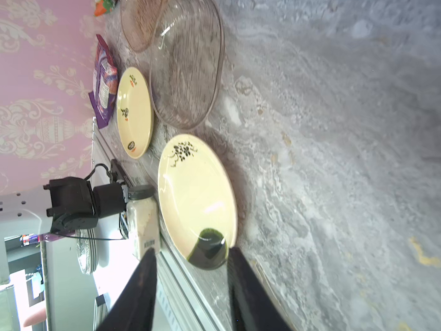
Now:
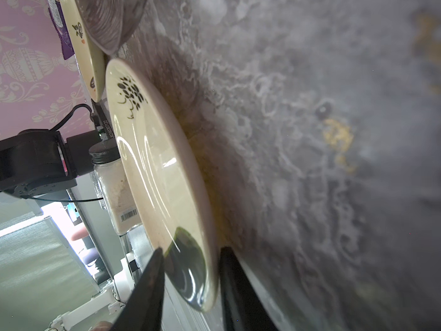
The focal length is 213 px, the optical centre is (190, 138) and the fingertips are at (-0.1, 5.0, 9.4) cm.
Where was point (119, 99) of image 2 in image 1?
[170, 154]
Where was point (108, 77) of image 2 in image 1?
[171, 142]
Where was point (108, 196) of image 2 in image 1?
[137, 225]
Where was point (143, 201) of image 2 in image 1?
[176, 219]
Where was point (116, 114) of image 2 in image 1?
[166, 163]
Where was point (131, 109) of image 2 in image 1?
[176, 161]
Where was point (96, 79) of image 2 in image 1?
[141, 143]
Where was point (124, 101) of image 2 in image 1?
[172, 156]
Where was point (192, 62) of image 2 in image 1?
[224, 138]
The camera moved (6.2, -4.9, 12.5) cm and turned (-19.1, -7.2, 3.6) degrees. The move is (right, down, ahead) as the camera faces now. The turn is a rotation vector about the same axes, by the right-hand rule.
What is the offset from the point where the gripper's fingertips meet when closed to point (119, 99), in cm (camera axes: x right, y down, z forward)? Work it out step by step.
Match in image 1: (170, 154)
Lens distortion: small
Corrected for the turn = (170, 154) rotated by (19.1, 7.2, -3.6) degrees = (196, 82)
Shift in x = 196 - 119 = 77 px
Pixels from centre = 196 - 190 = 6 px
Depth = (focal length · move right - pixels from centre · move ahead) / shift = (213 · 6.2 - 6 · 12.5) / 77 = (1320.6 - 75) / 77 = 1245.6 / 77 = 16.2 cm
Right of the camera ≈ -5.4 cm
Down from the camera ≈ -2.8 cm
From the fingertips = (right, down, depth) - fingertips = (-5.4, -2.8, 16.2) - (-0.1, 5.0, 9.4) = (-5.3, -7.8, 6.8) cm
If I closed now, would that point be between the fingertips? no
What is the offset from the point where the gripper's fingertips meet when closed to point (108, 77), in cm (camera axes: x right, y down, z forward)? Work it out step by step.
Match in image 1: (171, 142)
Lens distortion: small
Corrected for the turn = (171, 142) rotated by (19.1, 7.2, -3.6) degrees = (196, 69)
Shift in x = 196 - 108 = 88 px
Pixels from centre = 196 - 190 = 6 px
Depth = (focal length · move right - pixels from centre · move ahead) / shift = (213 · 6.2 - 6 · 12.5) / 88 = (1320.6 - 75) / 88 = 1245.6 / 88 = 14.2 cm
Right of the camera ≈ -5.5 cm
Down from the camera ≈ -3.8 cm
From the fingertips = (right, down, depth) - fingertips = (-5.5, -3.8, 14.2) - (-0.1, 5.0, 9.4) = (-5.4, -8.8, 4.8) cm
If I closed now, would that point be between the fingertips? no
